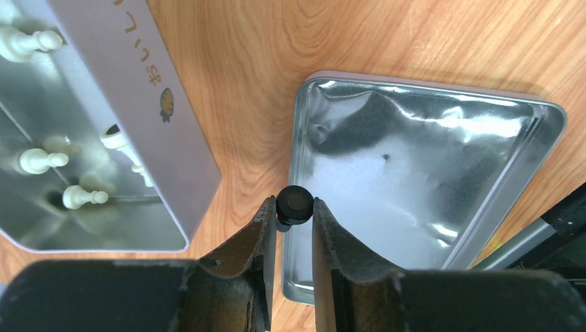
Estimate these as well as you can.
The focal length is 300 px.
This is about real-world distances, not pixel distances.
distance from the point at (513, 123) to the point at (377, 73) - 3 inches
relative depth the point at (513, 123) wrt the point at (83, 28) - 2 inches
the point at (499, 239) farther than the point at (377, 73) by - 2 inches
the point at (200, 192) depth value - 6 inches
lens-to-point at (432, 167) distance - 6 inches
